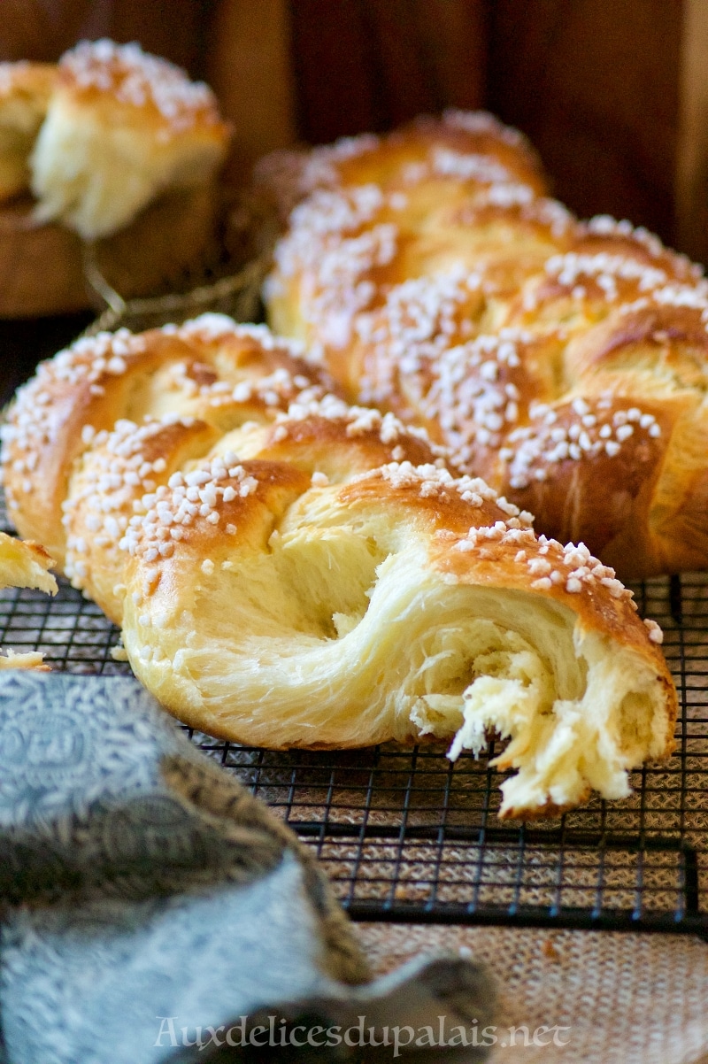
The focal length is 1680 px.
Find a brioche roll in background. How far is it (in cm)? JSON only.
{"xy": [121, 136], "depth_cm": 66.5}
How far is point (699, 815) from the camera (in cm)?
49.7
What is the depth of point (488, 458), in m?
0.564
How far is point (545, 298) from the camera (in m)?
0.592
